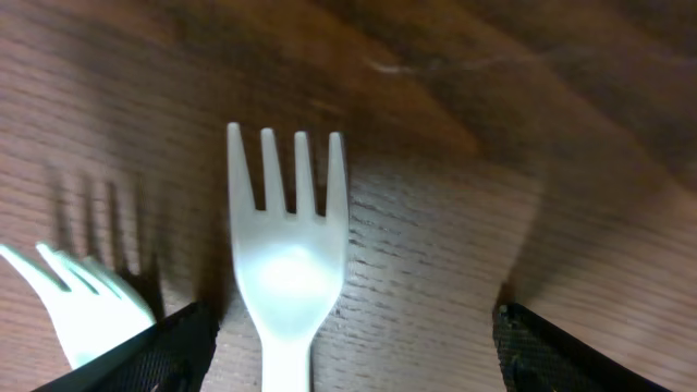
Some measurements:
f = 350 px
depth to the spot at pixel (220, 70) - 2.5 inches
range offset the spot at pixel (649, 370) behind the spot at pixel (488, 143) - 1.6 inches
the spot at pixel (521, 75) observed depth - 2.5 inches
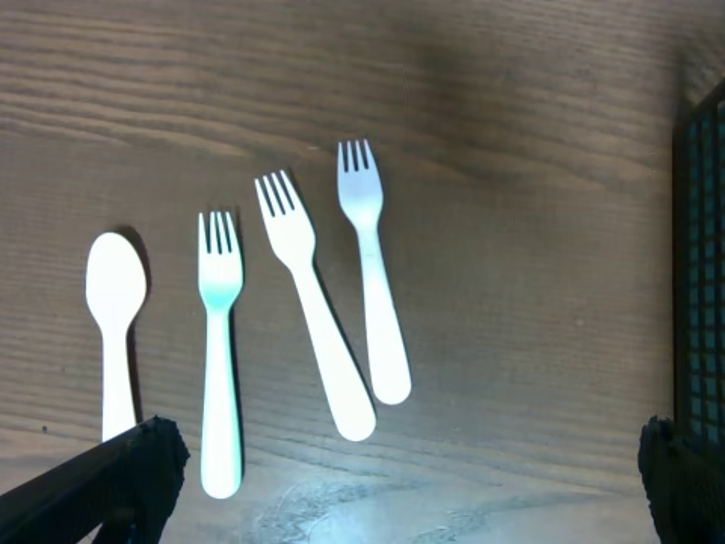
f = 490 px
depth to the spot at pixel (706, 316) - 9.7 inches
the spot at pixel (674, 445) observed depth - 3.1 inches
